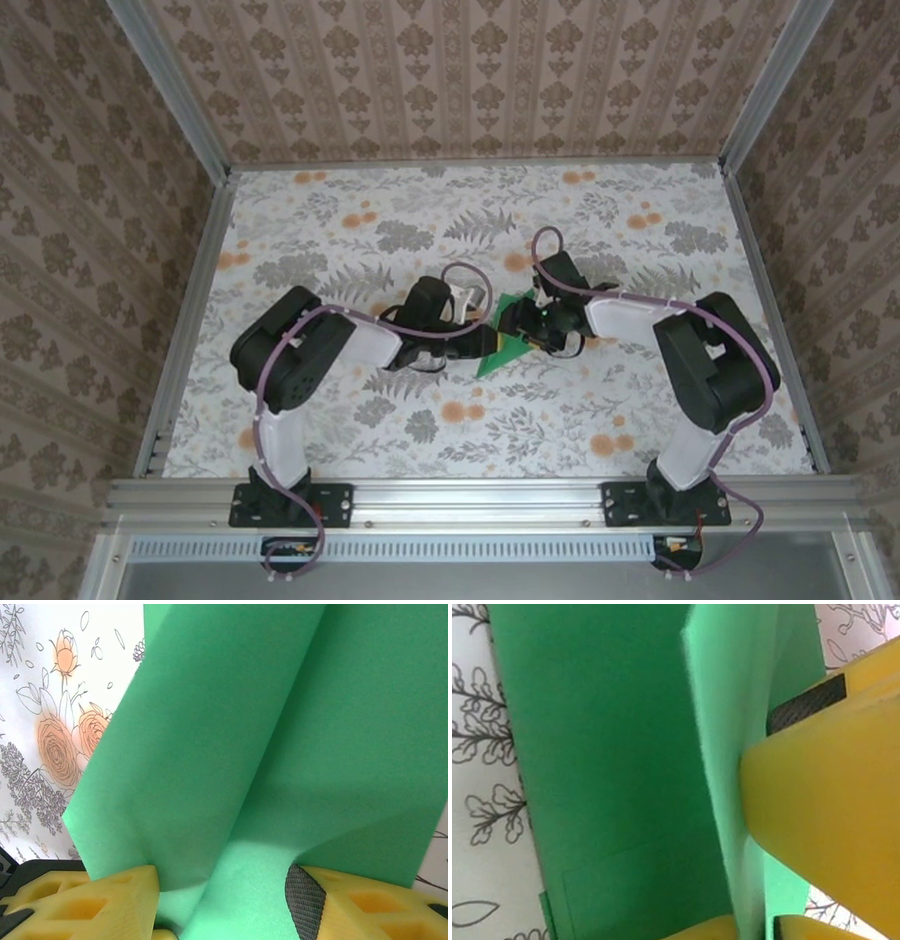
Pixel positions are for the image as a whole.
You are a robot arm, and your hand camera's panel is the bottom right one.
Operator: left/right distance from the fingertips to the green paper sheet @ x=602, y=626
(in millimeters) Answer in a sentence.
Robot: To be in line with the green paper sheet @ x=602, y=626, the fingertips should slide 29 mm left.
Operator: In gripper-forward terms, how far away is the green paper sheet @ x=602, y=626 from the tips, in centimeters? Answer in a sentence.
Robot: Counting only the direction the gripper points, the green paper sheet @ x=602, y=626 is ahead of the jaw tips by 2.4 cm.
